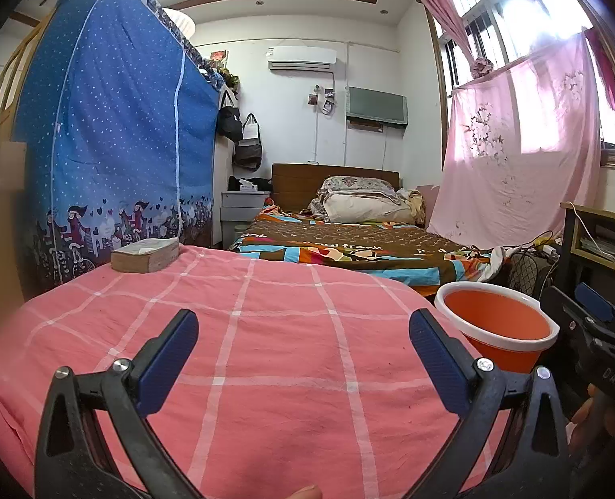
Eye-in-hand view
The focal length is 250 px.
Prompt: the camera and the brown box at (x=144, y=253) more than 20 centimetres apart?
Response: yes

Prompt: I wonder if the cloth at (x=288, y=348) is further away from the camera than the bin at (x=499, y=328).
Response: no

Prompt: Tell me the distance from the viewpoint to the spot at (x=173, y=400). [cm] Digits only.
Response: 13.6

